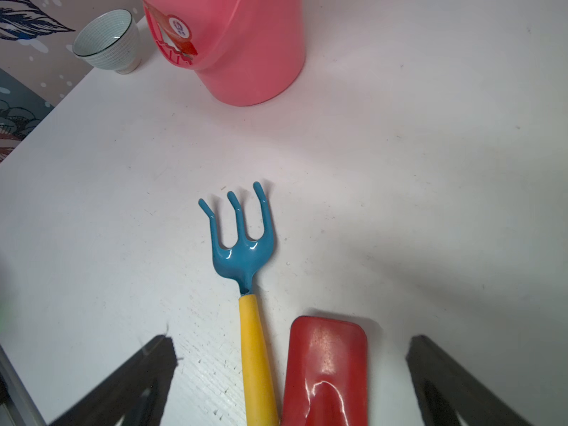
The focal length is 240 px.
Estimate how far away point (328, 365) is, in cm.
20.0
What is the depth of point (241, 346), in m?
0.215
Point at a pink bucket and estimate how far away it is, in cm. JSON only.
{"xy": [237, 40], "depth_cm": 24.2}
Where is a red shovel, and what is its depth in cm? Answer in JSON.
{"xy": [327, 394], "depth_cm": 19.7}
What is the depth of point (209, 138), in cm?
34.1
